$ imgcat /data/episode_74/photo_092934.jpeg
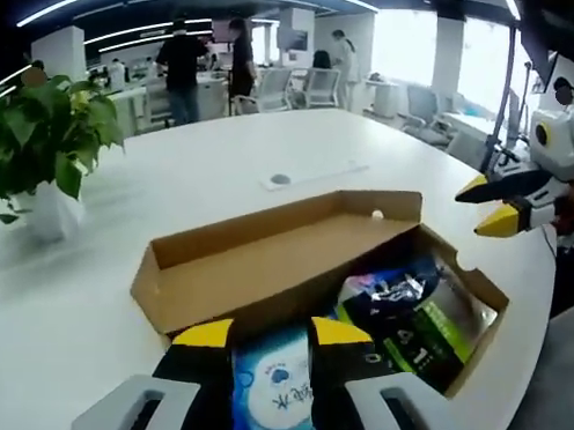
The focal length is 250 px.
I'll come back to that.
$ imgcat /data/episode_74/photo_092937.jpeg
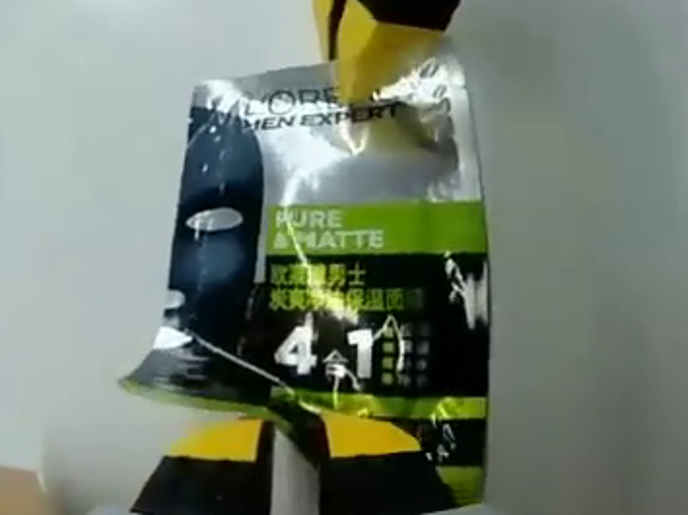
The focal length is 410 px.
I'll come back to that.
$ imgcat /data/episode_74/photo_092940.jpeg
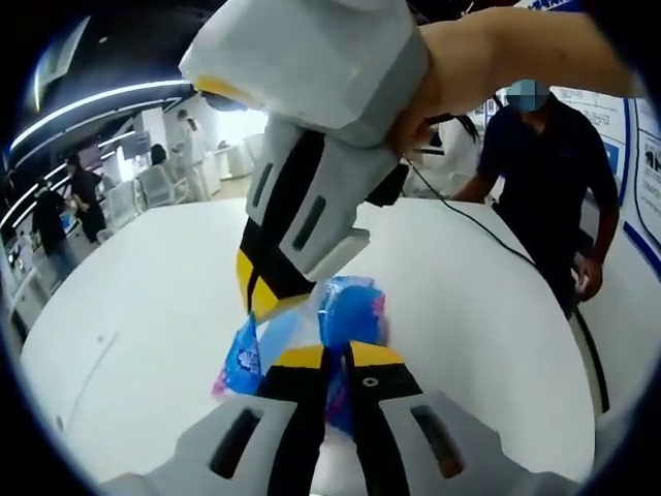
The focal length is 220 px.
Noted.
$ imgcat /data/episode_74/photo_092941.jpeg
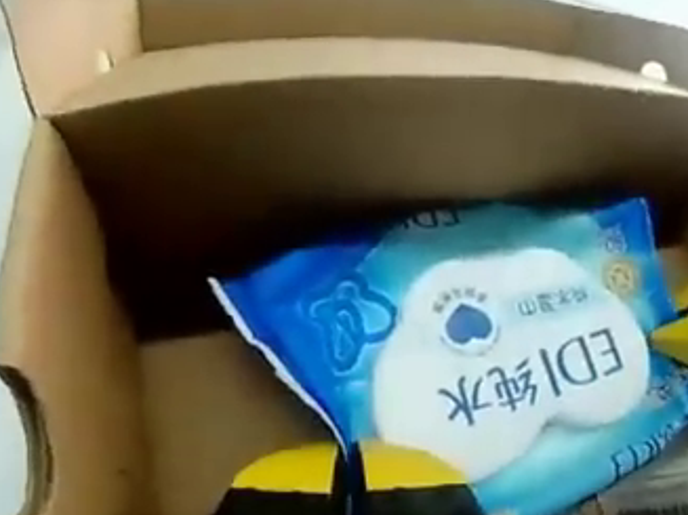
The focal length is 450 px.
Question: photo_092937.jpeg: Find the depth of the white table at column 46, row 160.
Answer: 200 millimetres

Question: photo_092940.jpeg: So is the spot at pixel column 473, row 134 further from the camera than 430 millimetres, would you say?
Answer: Yes

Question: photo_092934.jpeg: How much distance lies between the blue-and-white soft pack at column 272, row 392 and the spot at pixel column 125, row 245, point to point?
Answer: 316 millimetres

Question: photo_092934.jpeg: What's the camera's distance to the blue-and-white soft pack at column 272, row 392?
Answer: 165 millimetres

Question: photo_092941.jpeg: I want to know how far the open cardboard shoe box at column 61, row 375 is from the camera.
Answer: 77 millimetres

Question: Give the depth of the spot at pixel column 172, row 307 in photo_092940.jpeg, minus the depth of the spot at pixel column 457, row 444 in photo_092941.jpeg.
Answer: 97 millimetres

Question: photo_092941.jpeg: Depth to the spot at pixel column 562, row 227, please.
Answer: 160 millimetres

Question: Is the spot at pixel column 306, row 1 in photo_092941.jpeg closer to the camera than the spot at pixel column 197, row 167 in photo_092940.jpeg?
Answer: Yes

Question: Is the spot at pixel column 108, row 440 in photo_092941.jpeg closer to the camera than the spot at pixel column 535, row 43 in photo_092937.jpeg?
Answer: Yes

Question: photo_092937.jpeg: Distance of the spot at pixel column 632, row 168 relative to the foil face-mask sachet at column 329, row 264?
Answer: 122 millimetres

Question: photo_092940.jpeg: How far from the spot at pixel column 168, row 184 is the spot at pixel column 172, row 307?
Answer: 2637 millimetres

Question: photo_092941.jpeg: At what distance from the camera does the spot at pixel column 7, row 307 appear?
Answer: 64 millimetres

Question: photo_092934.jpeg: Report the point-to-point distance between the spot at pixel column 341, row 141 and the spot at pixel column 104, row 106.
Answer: 669 millimetres

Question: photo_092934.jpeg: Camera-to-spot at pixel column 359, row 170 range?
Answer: 580 millimetres

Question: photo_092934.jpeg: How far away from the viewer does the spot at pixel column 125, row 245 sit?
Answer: 331 millimetres

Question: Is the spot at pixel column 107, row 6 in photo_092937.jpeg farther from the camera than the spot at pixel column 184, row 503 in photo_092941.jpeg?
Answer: Yes

